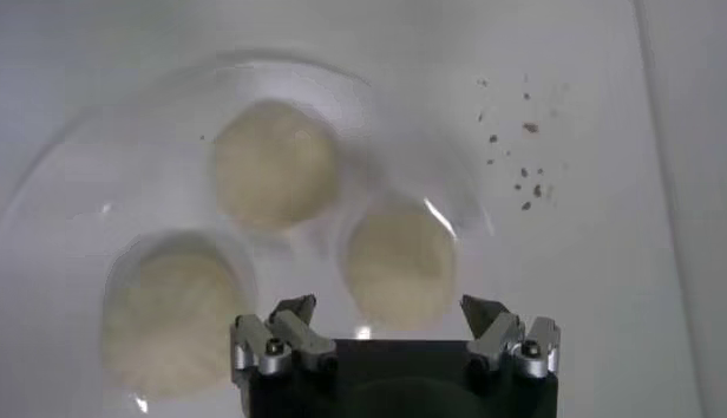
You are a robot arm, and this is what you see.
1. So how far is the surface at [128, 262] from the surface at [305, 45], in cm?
19.6 centimeters
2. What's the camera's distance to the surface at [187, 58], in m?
0.277 meters
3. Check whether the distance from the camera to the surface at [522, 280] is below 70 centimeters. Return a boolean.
true
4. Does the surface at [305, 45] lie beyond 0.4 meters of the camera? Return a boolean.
false
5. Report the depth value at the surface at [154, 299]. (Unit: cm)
22.1 centimeters
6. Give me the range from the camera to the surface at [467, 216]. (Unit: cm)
30.3 centimeters
